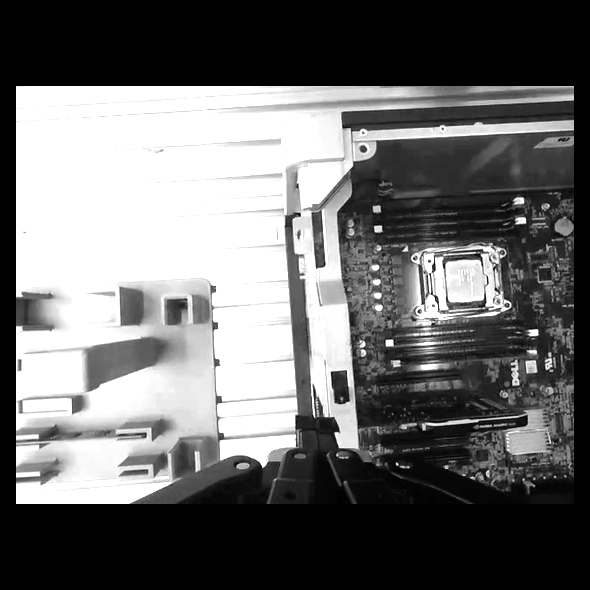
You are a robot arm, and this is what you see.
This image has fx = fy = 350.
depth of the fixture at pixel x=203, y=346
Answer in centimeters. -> 36.7
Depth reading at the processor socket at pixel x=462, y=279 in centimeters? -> 35.5
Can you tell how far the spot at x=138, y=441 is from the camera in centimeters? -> 35.9
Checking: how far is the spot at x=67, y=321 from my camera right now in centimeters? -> 36.3
